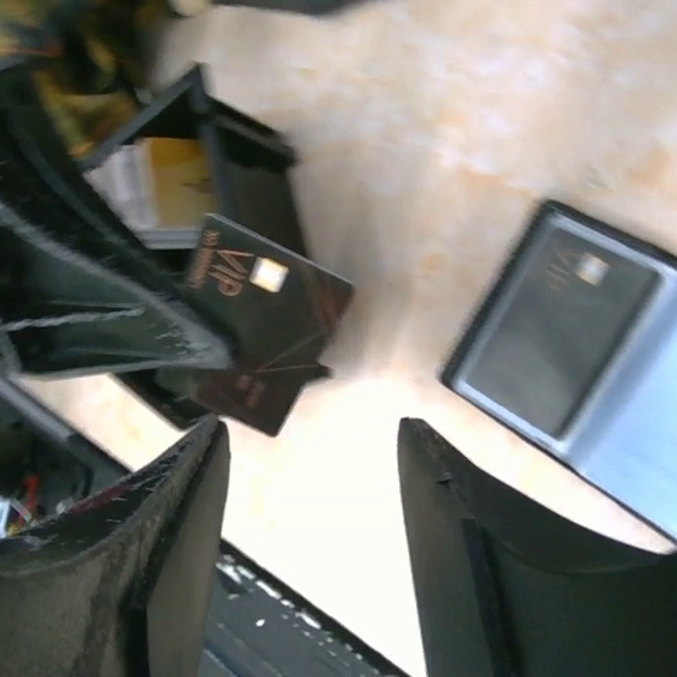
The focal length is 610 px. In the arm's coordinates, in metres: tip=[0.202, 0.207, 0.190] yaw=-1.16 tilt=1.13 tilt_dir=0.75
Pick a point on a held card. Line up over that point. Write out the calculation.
Held card: pixel (267, 327)
Spot straight below the gripper: (529, 431)
Offset right in the picture ≈ -0.051 m
Offset up in the picture ≈ 0.035 m
Picture right, in the arm's axes = (cos(yaw), sin(yaw)) = (cos(-1.16), sin(-1.16)) = (0.399, -0.917)
Picture up, in the arm's axes = (-sin(yaw), cos(yaw)) = (0.917, 0.399)
Move = offset right × picture right + offset up × picture up = -0.051 × (0.399, -0.917) + 0.035 × (0.917, 0.399) = (0.012, 0.061) m
Goal = tip + move = (0.202, 0.207) + (0.012, 0.061) = (0.214, 0.268) m
Distance to move = √(0.012² + 0.061²) = 0.062 m
Lined up before the move (within 0.02 m)? 0.062 ≥ 0.02, so no
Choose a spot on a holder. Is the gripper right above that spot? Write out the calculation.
Holder: pixel (676, 370)
Spot straight below the gripper: (529, 431)
Offset right in the picture ≈ 0.063 m
Offset up in the picture ≈ 0.025 m
Picture right, in the arm's axes = (cos(yaw), sin(yaw)) = (cos(-1.16), sin(-1.16)) = (0.399, -0.917)
Picture up, in the arm's axes = (-sin(yaw), cos(yaw)) = (0.917, 0.399)
Move = offset right × picture right + offset up × picture up = 0.063 × (0.399, -0.917) + 0.025 × (0.917, 0.399) = (0.048, -0.048) m
Goal = tip + move = (0.202, 0.207) + (0.048, -0.048) = (0.250, 0.159) m
Distance to move = √(0.048² + (-0.048)²) = 0.068 m
Lined up (within 0.02 m)? 0.068 ≥ 0.02, so no
